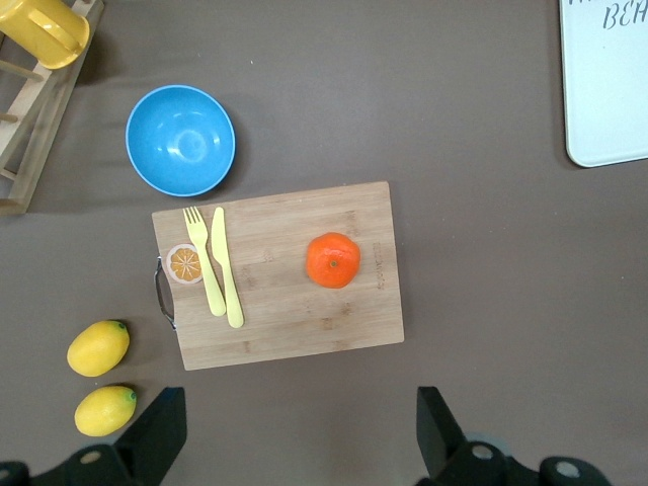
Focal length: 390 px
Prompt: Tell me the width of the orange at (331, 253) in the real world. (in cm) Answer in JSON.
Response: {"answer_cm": 6.8}

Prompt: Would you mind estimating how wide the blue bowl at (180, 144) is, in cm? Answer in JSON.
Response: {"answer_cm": 13.2}

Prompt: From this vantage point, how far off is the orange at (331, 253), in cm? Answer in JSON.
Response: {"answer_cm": 49.7}

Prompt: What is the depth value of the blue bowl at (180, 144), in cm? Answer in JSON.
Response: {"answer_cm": 52.3}

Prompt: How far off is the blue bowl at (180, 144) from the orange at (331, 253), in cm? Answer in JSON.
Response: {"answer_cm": 25.0}

